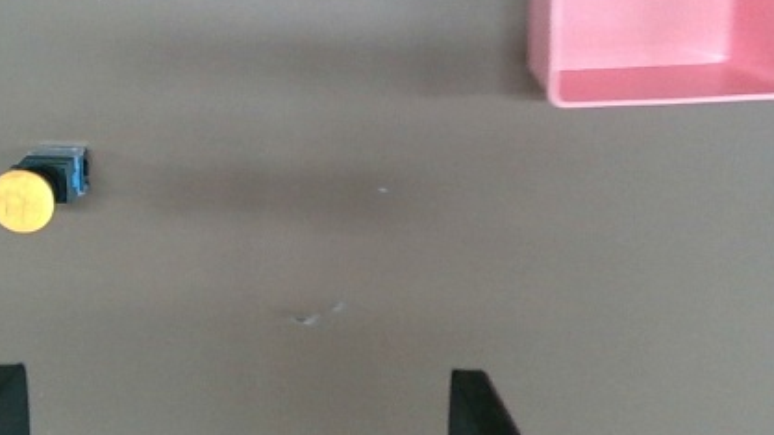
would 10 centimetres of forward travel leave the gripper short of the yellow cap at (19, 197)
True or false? true
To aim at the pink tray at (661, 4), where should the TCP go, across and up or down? right 25.1 centimetres and up 10.4 centimetres
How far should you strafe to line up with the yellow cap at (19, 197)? left 15.2 centimetres
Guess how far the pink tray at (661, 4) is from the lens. 45.9 centimetres
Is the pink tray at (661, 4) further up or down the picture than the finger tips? up
